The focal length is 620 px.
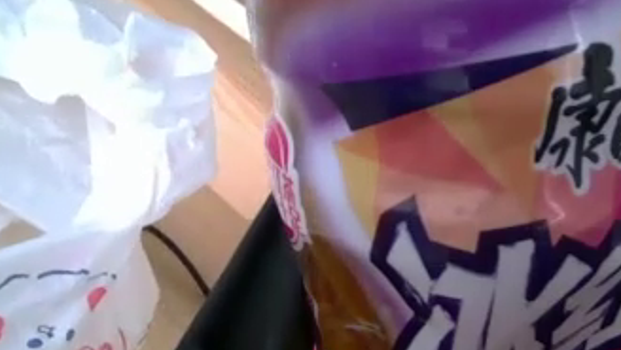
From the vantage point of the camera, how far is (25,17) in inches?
12.40

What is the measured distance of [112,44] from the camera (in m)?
0.310

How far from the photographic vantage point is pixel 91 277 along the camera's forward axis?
0.252m

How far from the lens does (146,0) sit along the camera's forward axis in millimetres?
567

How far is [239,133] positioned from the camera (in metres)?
0.526

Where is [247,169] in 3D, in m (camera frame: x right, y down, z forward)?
(-0.051, -0.005, 0.536)

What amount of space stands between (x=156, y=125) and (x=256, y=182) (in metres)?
0.252

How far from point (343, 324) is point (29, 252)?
18.3 cm

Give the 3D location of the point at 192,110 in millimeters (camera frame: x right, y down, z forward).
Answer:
(-53, -29, 296)

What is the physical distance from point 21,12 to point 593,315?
1.021 feet

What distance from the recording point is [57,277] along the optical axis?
240 mm

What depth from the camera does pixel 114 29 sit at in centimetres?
31.3

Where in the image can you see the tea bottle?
(510, 180)

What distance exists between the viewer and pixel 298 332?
0.288 ft
